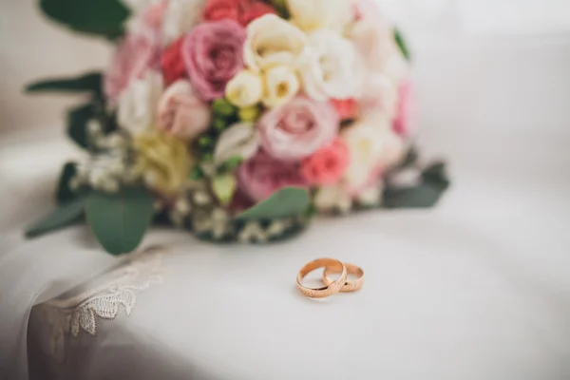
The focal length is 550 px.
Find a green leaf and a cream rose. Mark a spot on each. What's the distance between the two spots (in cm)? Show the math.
Green leaf: pixel (70, 85), depth ≈ 37.0 cm
Cream rose: pixel (370, 150), depth ≈ 32.0 cm
Gap across the image ≈ 20.0 cm
Depth gap = 37.0 − 32.0 = 5.0 cm
Straight-line distance = √(gap across the image² + depth gap²) = √(20.0² + 5.0²) = 20.6 cm
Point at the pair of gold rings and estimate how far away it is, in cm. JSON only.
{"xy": [328, 281], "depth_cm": 26.3}
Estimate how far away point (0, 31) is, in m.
0.50
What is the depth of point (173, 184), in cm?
31.5
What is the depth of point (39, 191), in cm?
37.0
